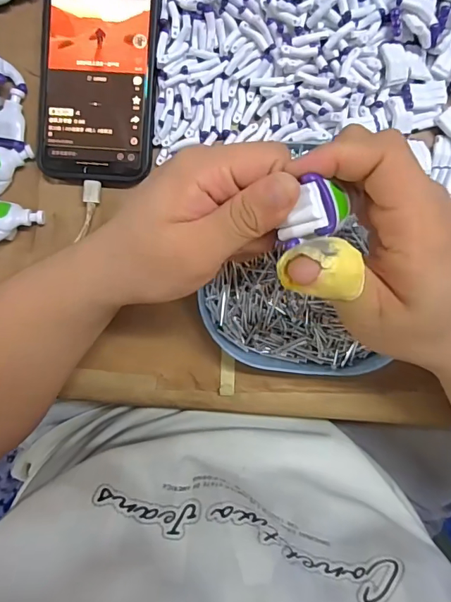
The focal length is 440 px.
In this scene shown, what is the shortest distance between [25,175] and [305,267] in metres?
0.237

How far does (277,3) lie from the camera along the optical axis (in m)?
0.254

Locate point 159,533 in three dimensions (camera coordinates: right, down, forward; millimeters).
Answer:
(-39, 133, 273)

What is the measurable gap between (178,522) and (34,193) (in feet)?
0.774

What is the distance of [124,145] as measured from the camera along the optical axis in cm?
28.8

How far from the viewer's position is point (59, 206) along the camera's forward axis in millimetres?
304

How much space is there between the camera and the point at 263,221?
0.185 metres

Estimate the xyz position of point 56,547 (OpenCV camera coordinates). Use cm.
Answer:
(-8.7, 12.5, 24.2)

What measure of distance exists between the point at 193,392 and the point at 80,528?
0.108 metres

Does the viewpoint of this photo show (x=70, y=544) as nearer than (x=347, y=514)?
Yes

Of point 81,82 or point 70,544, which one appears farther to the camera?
point 81,82

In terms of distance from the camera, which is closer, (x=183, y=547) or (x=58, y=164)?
(x=183, y=547)

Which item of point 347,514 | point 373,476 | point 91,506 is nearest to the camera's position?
point 91,506

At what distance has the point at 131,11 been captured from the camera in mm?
273

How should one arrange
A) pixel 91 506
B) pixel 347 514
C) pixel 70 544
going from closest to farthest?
pixel 70 544, pixel 91 506, pixel 347 514

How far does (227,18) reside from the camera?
268 millimetres

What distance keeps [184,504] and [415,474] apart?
229 mm

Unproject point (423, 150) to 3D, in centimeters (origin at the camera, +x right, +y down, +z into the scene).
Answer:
(13.2, -10.1, 28.6)

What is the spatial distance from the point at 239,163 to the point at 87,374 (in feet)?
0.692

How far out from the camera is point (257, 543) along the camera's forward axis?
10.08 inches

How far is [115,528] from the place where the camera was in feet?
0.877

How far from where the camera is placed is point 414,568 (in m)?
0.271

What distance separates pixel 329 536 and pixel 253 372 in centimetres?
10.8
